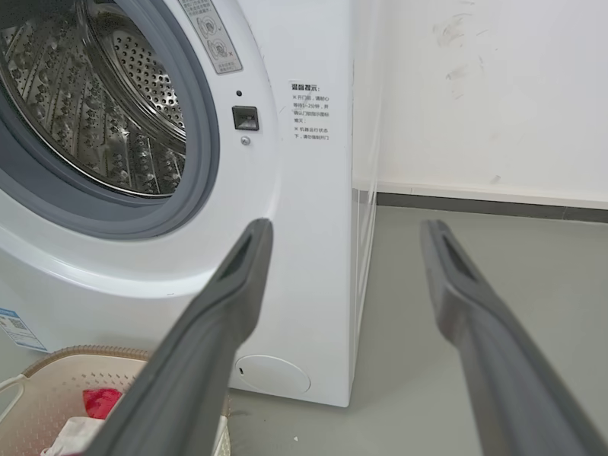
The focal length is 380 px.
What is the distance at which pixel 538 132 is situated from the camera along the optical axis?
2.682 feet

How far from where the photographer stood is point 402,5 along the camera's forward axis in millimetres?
743

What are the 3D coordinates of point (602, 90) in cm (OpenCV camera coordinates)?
(64.3, -29.5, 72.9)

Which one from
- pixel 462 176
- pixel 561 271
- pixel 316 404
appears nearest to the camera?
pixel 316 404

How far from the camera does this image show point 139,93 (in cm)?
79.9

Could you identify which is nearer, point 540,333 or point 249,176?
point 249,176

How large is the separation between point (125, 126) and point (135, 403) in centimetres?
80.4

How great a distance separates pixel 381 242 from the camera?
3.051 ft

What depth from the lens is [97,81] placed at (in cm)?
73.6

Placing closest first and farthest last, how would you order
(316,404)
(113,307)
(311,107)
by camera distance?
(311,107) → (113,307) → (316,404)

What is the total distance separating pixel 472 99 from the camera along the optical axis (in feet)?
2.676

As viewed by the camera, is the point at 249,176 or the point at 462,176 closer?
the point at 249,176

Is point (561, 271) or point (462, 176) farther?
point (462, 176)

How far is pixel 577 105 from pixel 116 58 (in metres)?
0.983

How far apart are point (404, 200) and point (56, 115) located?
803 millimetres

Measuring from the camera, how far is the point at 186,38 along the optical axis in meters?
0.314

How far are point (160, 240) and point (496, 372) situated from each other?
0.458m

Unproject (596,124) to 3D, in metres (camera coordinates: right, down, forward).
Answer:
(0.662, -0.234, 0.772)

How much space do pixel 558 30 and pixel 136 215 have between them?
0.843 metres

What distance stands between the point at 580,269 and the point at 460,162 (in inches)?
14.53

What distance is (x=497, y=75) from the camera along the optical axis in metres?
0.771

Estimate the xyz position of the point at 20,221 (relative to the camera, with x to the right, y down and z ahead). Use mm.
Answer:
(-370, -10, 519)

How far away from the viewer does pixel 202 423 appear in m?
0.068
